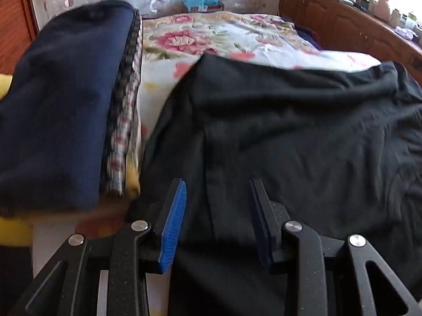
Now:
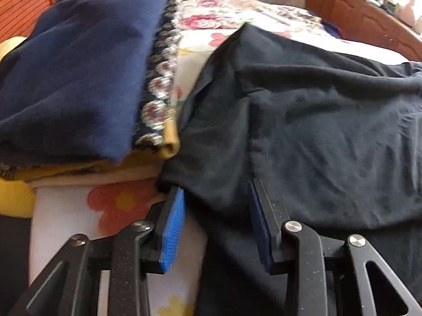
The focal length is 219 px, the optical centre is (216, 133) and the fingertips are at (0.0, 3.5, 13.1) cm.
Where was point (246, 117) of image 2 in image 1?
[200, 152]
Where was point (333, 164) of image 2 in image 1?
[286, 187]
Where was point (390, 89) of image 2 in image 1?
[352, 100]
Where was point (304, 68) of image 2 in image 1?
[257, 96]
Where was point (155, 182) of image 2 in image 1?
[125, 217]
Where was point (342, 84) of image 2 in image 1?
[300, 104]
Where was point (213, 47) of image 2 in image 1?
[176, 79]
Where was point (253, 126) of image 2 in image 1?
[208, 160]
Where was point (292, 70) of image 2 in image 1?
[246, 99]
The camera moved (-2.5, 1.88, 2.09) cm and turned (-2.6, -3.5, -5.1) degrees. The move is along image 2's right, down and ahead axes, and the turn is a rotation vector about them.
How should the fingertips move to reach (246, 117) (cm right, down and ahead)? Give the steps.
In image 1: (200, 152)
Lens distortion: small
Corrected for the turn = (200, 152) rotated by (2.6, 3.5, 5.1) degrees = (212, 141)
Disparity in x = 212 - 246 = -34 px
Pixels from centre = 212 - 216 = -4 px
Depth = (focal length * move right - pixels from centre * move ahead) / disparity = (219 * (-2.5) - (-4) * 2.09) / (-34) = (-547.5 - (-8.36)) / (-34) = -539.14 / (-34) = 15.9 cm
Right of the camera = (x - centre x) * depth / focal length = (246 - 216) * 15.9 / 219 = 2.2 cm
Down from the camera = (y - centre y) * depth / focal length = (117 - 133) * 15.9 / 219 = -1.2 cm
Offset = (right, down, depth) - fingertips = (2.2, -1.2, 15.9) - (0.0, 3.5, 13.1) = (2.2, -4.7, 2.8) cm
Between the fingers? no
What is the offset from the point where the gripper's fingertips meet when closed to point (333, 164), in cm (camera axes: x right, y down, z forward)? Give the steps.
In image 1: (286, 187)
Lens distortion: too large to triangulate
Depth by eye: about 15.3 cm
Right of the camera: about 9.2 cm
Down from the camera: about 2.5 cm
Offset = (right, down, depth) - fingertips = (9.2, 2.5, 15.3) - (0.0, 3.5, 13.1) = (9.2, -1.0, 2.2) cm
Between the fingers? no
